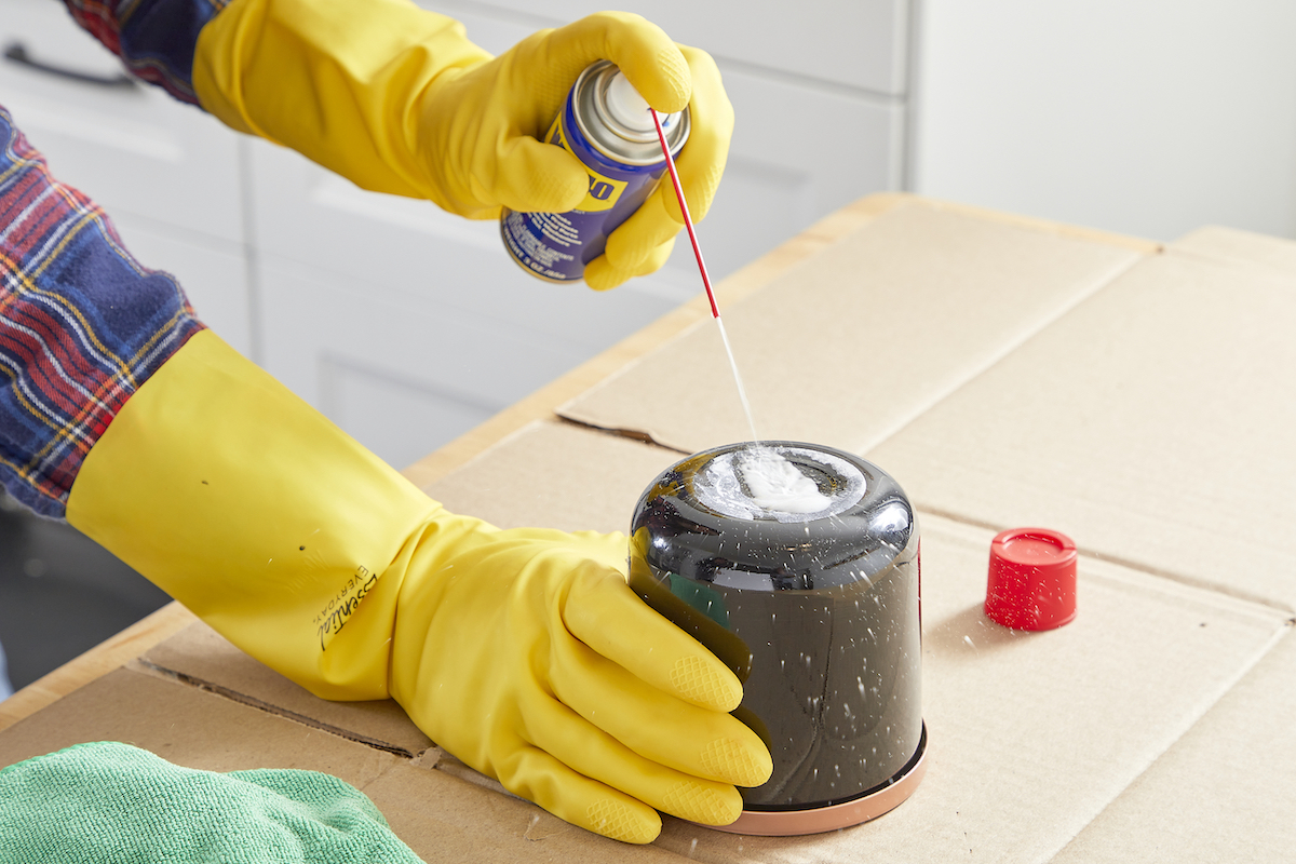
[request] What's the end-to-end length of the dark gray candle jar (m)? Digits only.
[reply] 0.136
[request] In the real world, how wide is the wd-40 spray can (m)? Digits only.
[reply] 0.045
[request] Estimate the distance from the camera to the yellow rubber glove seen at (415, 599). [m] Digits only.
[reply] 0.812
